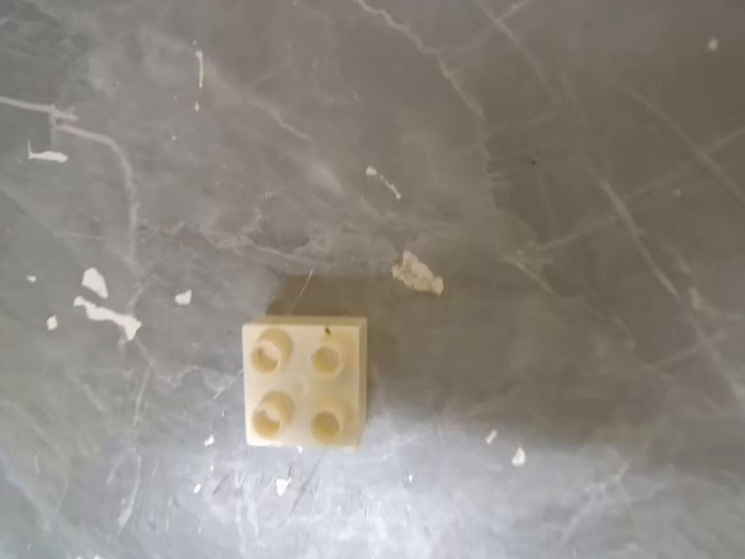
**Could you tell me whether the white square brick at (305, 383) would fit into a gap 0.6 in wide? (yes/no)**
No

